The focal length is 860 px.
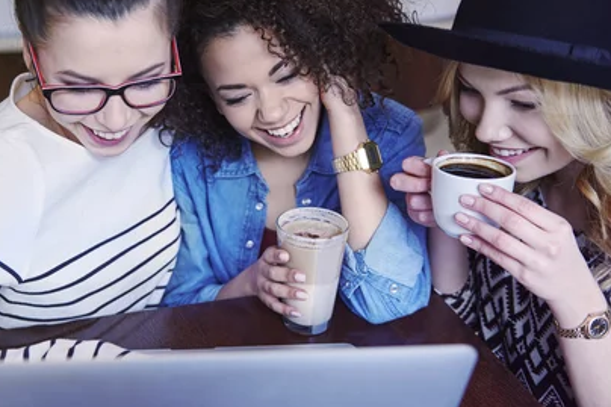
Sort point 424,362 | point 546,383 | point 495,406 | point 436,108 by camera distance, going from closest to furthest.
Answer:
point 424,362, point 495,406, point 546,383, point 436,108

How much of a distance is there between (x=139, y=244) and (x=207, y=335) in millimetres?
218

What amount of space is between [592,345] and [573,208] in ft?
0.93

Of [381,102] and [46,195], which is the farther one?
[381,102]

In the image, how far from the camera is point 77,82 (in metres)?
1.23

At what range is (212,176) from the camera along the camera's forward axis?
1.53m

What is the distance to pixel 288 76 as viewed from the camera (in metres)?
1.38

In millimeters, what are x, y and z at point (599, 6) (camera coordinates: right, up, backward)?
(407, 273, -1212)

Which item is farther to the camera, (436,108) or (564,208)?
(436,108)

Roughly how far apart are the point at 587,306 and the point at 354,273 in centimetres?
34

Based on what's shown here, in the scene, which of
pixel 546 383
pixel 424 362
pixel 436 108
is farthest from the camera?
pixel 436 108

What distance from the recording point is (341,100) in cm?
145

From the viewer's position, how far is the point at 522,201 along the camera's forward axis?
3.71ft

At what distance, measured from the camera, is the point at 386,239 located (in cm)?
140

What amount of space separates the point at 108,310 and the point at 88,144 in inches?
11.9

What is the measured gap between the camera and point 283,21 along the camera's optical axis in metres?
1.36

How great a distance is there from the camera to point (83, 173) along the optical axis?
1311mm

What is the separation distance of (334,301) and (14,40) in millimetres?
2537

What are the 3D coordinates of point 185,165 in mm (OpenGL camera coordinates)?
(-211, 66, -1500)

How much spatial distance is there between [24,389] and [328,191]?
2.97 feet

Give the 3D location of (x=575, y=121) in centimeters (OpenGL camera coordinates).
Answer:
(38, 12, -125)

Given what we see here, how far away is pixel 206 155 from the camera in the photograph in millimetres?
1518

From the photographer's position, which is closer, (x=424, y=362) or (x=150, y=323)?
(x=424, y=362)
